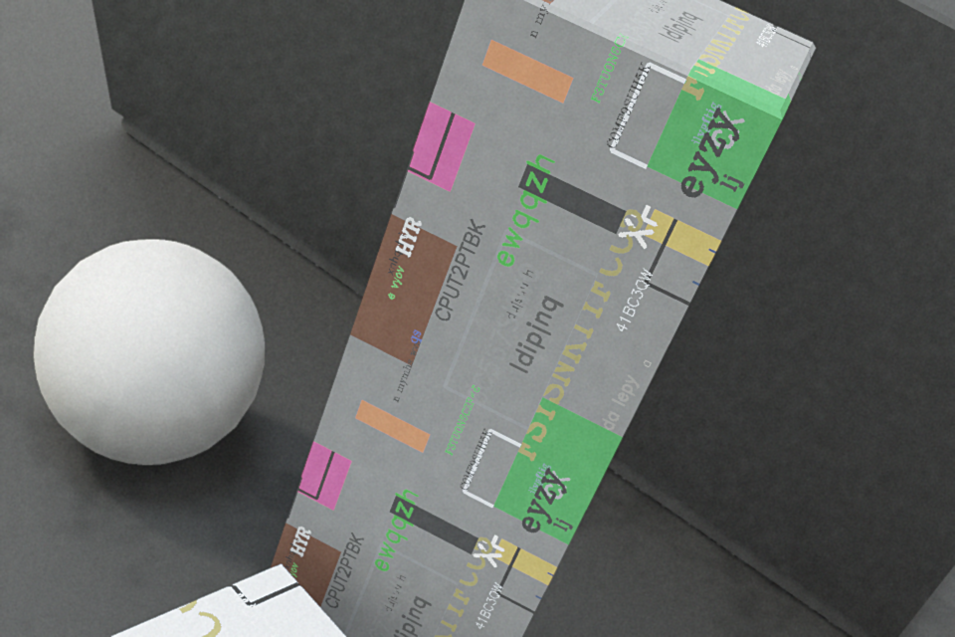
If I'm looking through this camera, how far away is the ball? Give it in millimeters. 320
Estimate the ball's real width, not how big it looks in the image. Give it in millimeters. 55
